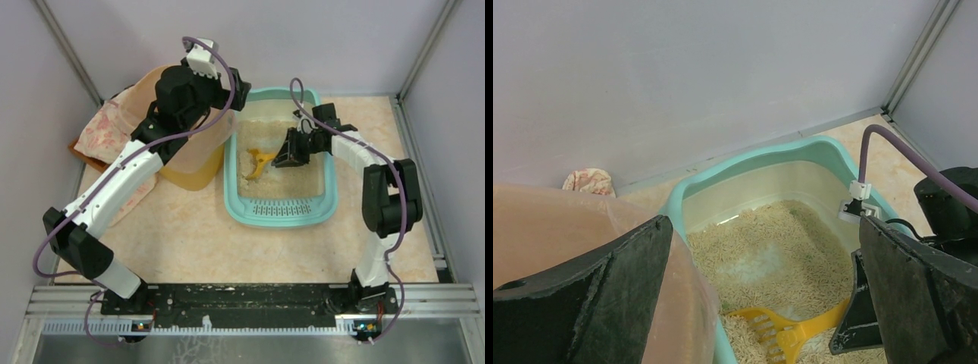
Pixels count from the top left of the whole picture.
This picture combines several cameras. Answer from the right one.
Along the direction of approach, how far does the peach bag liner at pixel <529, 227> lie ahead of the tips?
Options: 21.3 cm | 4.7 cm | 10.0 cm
4.7 cm
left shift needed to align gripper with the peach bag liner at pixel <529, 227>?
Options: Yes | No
Yes
